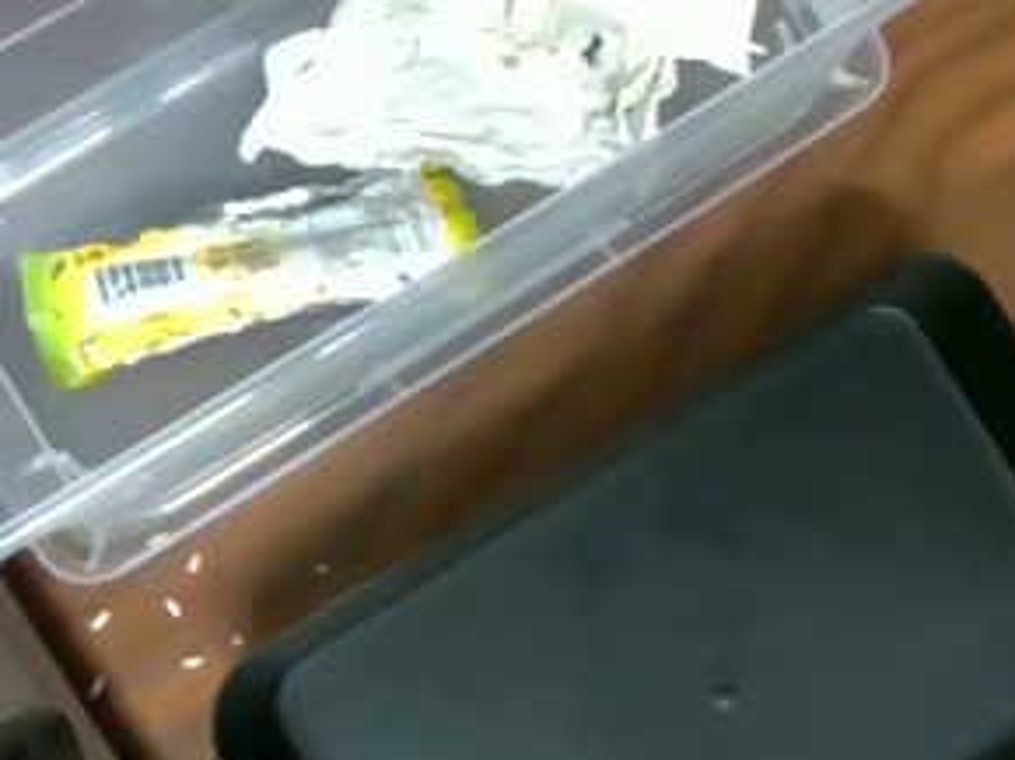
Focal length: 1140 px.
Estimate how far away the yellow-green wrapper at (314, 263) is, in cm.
33.9
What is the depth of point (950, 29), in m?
0.41
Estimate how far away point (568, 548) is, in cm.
37.4
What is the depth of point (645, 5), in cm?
38.1
